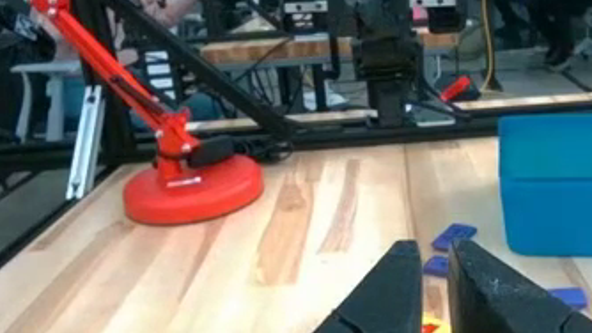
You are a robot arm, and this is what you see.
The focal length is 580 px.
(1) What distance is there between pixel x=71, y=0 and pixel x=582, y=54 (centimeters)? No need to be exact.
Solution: 434 cm.
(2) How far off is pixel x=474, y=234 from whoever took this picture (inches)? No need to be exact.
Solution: 19 in.
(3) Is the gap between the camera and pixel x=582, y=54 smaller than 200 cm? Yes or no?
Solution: No.
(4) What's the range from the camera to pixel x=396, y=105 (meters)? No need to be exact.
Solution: 0.74 m.
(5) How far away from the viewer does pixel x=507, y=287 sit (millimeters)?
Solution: 80 mm.
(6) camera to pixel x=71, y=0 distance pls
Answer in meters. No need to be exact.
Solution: 0.76 m.
